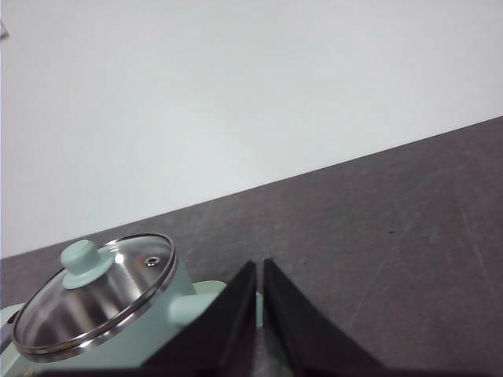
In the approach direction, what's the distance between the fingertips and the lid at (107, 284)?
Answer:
About 15.8 cm.
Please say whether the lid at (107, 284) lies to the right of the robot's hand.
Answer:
No.
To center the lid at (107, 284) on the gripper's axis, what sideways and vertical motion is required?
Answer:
Left 13.4 cm / down 12.2 cm.
